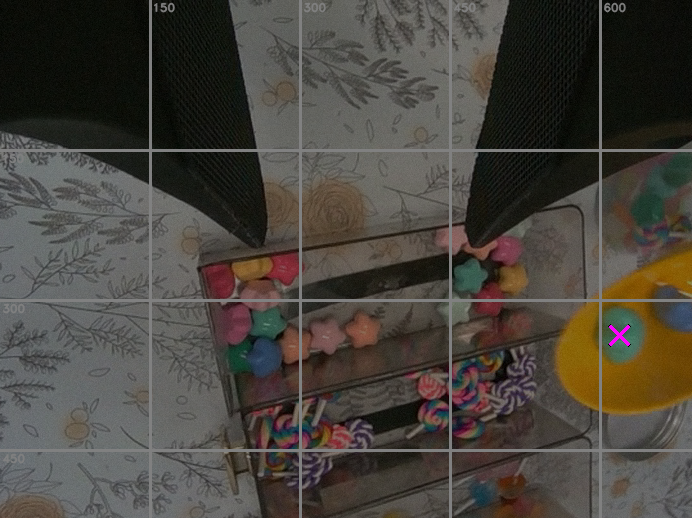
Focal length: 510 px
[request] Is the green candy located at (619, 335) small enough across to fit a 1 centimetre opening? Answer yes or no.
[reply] No
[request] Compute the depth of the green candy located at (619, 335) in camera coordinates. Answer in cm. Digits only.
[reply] 19.8
